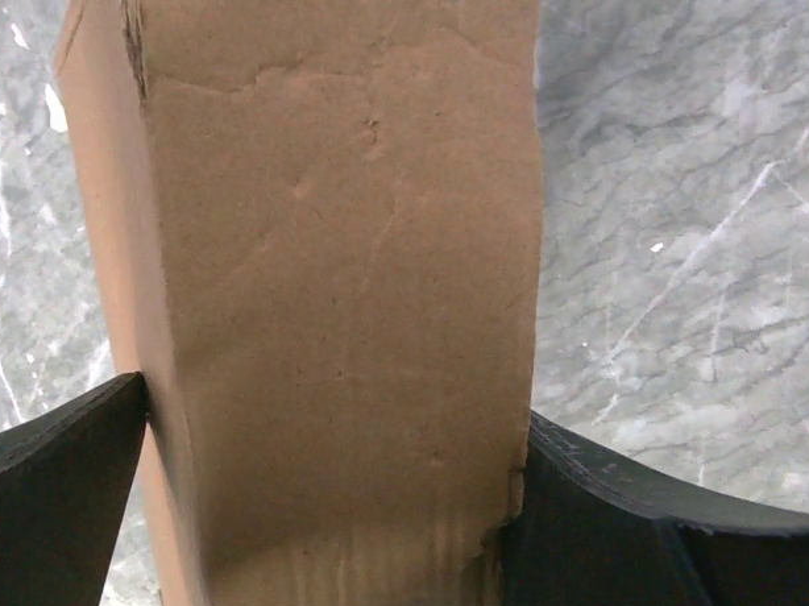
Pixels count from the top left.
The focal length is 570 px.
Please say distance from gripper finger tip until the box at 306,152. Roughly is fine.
Close to 7 centimetres.
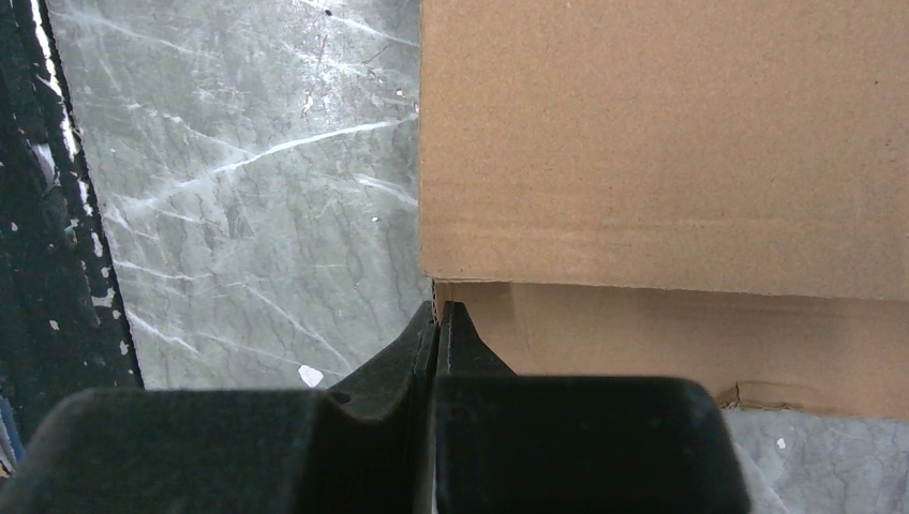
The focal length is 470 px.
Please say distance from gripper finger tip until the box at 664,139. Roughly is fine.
Close to 8 centimetres.
